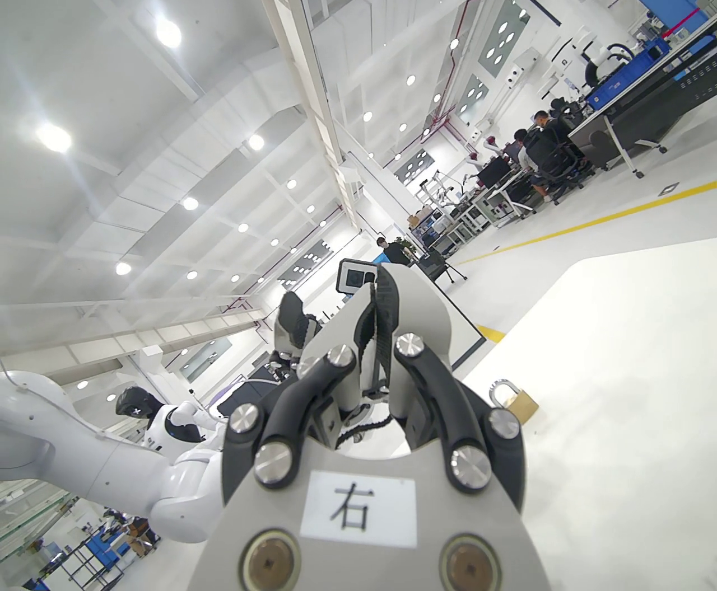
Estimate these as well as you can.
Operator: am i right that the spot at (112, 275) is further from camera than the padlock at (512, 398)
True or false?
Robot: True
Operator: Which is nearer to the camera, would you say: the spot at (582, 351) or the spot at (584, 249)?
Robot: The spot at (582, 351)
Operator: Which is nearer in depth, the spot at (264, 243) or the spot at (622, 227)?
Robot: The spot at (622, 227)
